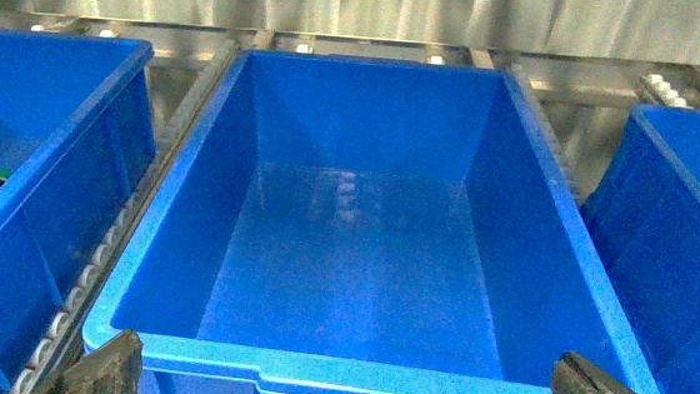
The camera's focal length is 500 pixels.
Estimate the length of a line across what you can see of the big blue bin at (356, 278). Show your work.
Actual span ≈ 35.4 cm
Edges: (134, 236), (617, 299)
Span in pixels = √((617 − 134)² + (299 − 236)²) = 487 px
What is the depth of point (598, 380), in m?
0.09
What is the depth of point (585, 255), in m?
0.37
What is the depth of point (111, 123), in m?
0.58
